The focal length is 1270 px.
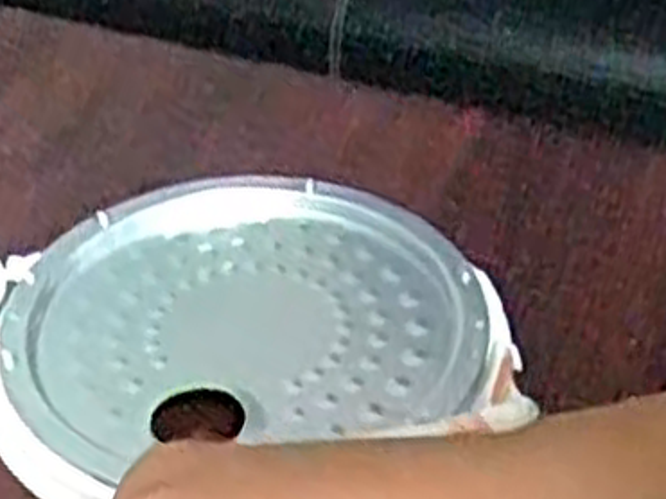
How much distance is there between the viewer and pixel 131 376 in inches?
18.96

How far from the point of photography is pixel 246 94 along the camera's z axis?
0.744 m

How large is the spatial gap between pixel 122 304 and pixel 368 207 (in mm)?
116

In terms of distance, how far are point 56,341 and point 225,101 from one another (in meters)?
0.305

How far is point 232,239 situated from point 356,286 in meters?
0.061

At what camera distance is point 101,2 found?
77.5 centimetres

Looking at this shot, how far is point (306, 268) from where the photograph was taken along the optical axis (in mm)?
533

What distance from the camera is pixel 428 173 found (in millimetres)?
716

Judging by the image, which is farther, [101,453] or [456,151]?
[456,151]

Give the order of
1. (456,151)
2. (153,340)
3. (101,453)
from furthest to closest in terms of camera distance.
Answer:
(456,151) → (153,340) → (101,453)

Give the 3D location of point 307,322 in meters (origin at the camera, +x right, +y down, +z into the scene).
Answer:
(-0.010, 0.029, 0.506)

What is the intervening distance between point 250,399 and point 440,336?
78 mm

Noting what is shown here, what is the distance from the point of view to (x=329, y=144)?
29.41 inches

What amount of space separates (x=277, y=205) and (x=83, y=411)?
151 mm

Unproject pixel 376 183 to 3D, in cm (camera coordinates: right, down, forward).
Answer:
(2.6, -3.9, 75.8)

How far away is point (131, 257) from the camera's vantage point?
20.75 inches

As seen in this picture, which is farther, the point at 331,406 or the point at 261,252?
the point at 261,252

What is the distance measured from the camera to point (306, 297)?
1.707 ft

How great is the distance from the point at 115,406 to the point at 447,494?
252 mm

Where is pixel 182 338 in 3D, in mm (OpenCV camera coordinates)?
(-58, 34, 493)

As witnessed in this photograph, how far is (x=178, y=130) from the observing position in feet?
2.606

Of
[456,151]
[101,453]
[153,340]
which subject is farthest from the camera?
[456,151]

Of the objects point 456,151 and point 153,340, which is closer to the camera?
point 153,340
